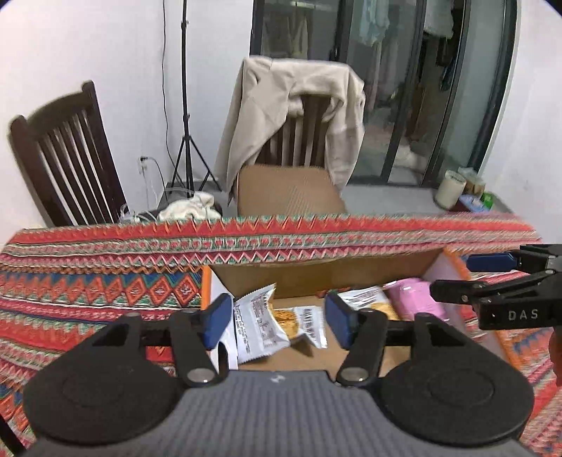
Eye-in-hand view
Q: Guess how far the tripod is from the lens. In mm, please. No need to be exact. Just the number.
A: 1491
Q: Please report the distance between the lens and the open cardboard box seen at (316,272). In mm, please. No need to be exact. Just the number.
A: 305
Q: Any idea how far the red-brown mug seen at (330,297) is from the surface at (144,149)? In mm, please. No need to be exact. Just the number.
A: not found
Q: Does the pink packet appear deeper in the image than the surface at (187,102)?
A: no
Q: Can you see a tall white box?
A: no
